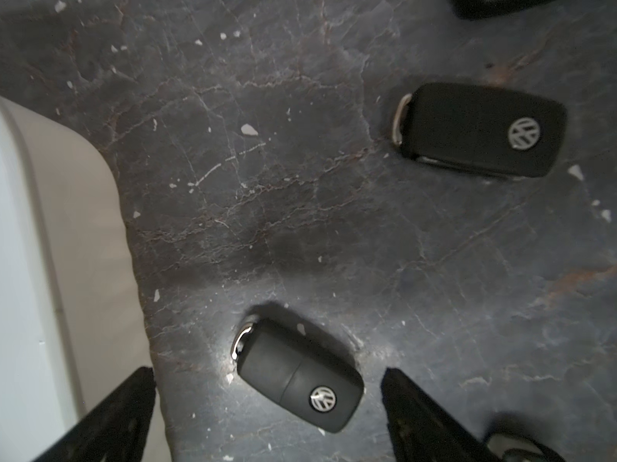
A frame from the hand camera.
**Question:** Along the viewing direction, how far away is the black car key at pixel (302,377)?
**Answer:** Depth: 13 cm.

